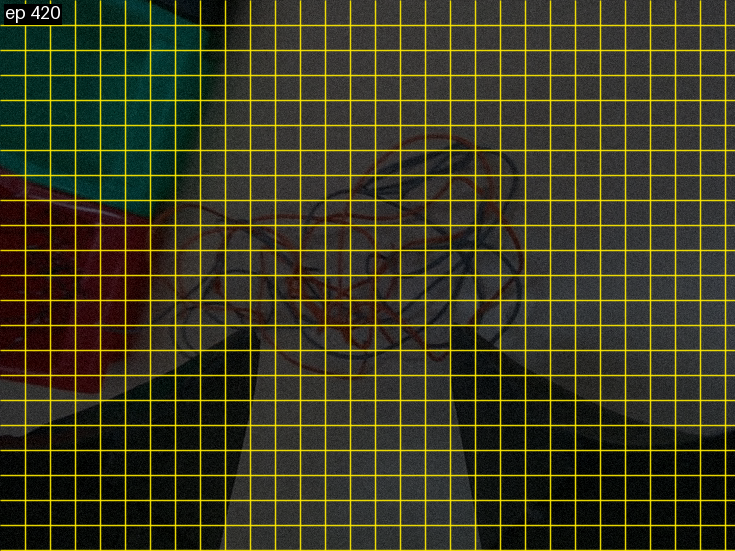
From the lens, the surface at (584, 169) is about 189 millimeters away.
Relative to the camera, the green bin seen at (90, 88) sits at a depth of 395 millimeters.
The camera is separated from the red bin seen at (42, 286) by 389 millimeters.
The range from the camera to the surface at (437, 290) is 216 millimeters.
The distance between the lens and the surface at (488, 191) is 208 millimeters.
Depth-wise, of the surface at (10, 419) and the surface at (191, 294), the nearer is the surface at (191, 294).
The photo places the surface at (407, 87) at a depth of 237 millimeters.
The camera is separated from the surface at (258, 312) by 271 millimeters.
